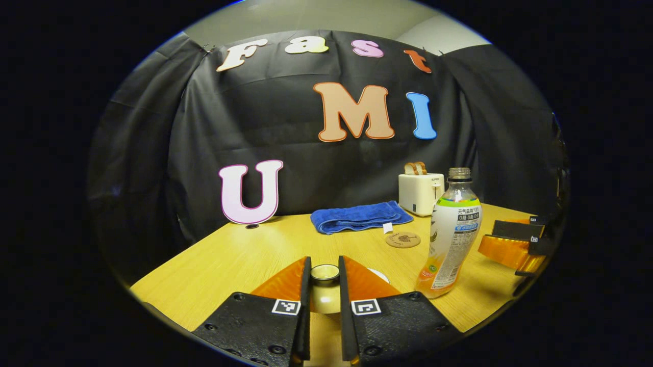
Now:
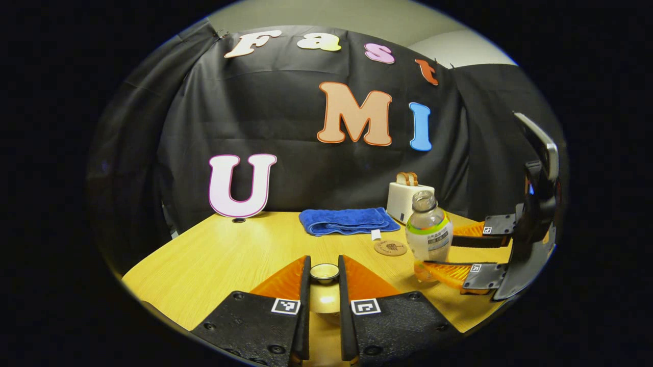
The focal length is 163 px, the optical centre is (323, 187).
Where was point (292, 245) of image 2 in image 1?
[303, 245]
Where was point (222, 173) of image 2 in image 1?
[232, 183]
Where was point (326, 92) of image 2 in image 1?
[321, 93]
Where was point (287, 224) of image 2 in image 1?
[299, 226]
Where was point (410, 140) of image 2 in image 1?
[413, 130]
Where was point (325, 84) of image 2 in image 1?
[318, 85]
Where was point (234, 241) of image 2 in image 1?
[246, 246]
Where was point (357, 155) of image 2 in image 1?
[361, 151]
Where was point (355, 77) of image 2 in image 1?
[347, 74]
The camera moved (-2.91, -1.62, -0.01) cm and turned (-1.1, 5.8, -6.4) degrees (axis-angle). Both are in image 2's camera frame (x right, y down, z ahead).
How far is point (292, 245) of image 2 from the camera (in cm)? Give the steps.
Same point in image 1: (303, 245)
Lens distortion: too large to triangulate
Depth ≈ 38.9 cm
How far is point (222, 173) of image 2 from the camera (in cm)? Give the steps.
Same point in image 1: (232, 183)
Lens distortion: too large to triangulate
Depth ≈ 58.9 cm
